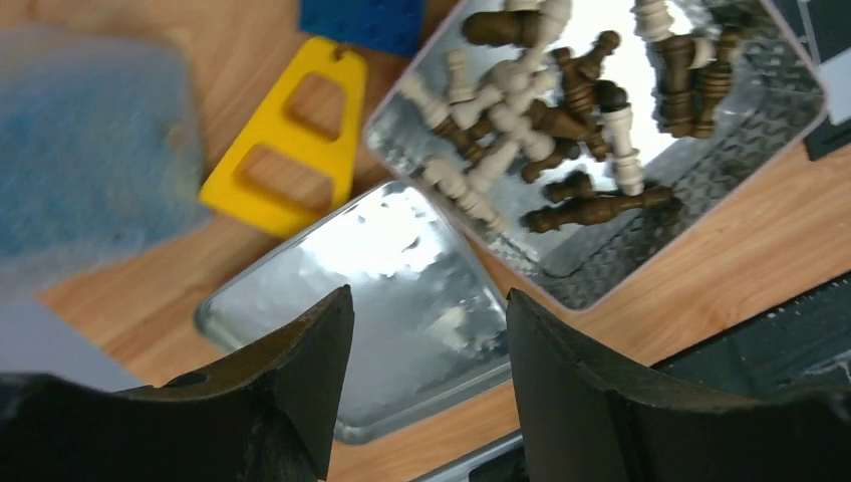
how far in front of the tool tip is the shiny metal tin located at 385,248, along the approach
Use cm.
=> 10.2cm in the pointing direction.
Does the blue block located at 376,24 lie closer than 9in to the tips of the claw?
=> yes
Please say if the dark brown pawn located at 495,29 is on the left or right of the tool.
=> Pretty sure it's right.
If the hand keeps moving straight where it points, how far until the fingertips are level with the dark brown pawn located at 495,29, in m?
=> 0.149m.
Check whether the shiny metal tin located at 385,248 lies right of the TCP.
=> no
